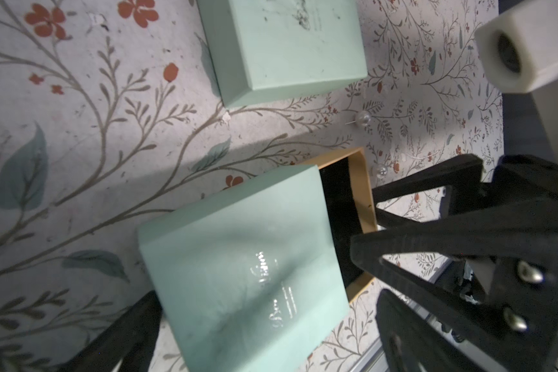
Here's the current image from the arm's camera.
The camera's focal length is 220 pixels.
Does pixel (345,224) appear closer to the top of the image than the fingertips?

Yes.

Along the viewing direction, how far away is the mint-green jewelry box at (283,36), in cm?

10.7 cm.

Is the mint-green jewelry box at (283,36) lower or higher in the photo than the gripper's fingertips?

Higher.

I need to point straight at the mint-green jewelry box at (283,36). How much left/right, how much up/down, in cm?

Right 0.8 cm / up 9.8 cm.

